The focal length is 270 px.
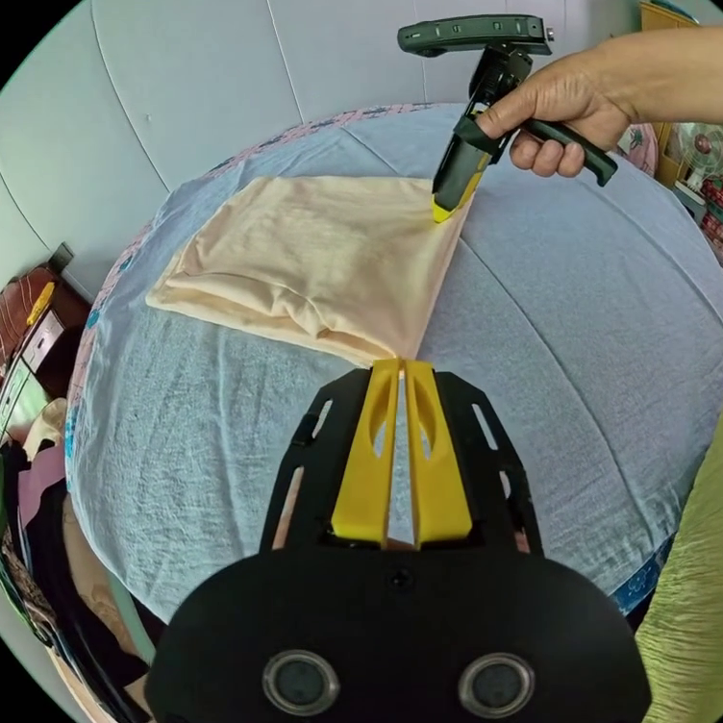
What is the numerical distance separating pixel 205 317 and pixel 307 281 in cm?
12.9

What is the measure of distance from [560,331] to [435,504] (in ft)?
0.67

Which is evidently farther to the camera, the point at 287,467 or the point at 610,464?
the point at 610,464

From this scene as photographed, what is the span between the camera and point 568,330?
0.611ft

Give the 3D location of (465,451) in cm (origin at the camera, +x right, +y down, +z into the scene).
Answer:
(3.1, 2.7, 7.5)

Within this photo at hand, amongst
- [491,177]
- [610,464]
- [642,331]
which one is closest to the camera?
[610,464]

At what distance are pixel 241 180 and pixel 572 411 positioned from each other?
74.9cm

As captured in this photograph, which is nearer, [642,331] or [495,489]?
[495,489]

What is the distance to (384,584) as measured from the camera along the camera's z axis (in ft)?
0.14

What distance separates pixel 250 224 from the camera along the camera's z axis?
34.7 cm

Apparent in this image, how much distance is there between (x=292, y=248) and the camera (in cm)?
30.0

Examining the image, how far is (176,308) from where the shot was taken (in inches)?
11.84

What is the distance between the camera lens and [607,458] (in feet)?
0.43

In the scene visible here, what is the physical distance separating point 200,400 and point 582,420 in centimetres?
32.6

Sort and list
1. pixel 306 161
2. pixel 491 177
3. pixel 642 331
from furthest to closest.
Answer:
pixel 306 161
pixel 491 177
pixel 642 331

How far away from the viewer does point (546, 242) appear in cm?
24.0

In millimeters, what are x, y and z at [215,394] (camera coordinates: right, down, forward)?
(-138, 30, 237)

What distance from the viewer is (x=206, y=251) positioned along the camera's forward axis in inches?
13.03

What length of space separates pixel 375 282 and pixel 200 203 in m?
0.60

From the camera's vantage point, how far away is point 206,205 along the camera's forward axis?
0.52 metres

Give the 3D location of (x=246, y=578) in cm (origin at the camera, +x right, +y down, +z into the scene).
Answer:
(-2.7, 4.6, 4.5)

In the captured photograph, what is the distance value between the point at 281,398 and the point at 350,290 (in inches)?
4.21
